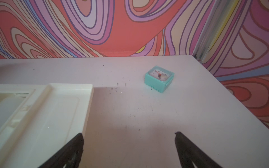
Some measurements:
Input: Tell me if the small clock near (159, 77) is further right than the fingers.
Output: Yep
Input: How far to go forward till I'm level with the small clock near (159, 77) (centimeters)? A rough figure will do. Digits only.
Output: 17
